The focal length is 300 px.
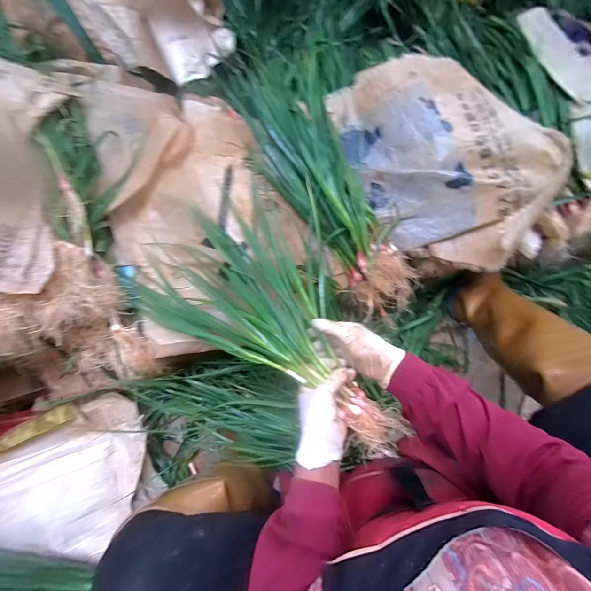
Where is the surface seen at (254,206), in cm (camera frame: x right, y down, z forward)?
(-7.9, -17.2, 58.3)

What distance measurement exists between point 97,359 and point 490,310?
0.79 m

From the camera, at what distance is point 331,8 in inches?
26.94

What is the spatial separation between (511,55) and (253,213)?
70.9cm

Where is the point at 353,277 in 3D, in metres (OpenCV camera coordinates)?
(0.126, -0.038, 0.653)

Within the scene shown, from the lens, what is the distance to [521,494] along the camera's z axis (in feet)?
1.01

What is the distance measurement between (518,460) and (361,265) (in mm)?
402

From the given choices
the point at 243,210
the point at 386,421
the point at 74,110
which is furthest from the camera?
the point at 74,110

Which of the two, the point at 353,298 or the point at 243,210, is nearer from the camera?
the point at 243,210

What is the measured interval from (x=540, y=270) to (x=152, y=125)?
38.54 inches

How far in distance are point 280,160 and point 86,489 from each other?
0.78 m

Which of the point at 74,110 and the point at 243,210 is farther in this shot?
the point at 74,110

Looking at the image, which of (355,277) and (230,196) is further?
(355,277)

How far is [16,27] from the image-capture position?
2.261 feet

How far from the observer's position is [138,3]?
720 millimetres

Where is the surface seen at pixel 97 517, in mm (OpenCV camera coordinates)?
(-400, 447, 607)

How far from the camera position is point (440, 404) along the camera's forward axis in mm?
369

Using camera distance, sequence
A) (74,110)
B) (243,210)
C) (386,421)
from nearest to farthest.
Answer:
(386,421)
(243,210)
(74,110)

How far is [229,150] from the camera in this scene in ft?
2.03

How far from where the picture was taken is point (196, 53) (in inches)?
28.59

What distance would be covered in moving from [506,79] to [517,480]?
826 mm

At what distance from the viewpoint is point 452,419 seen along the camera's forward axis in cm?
36.2

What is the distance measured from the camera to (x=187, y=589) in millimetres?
268
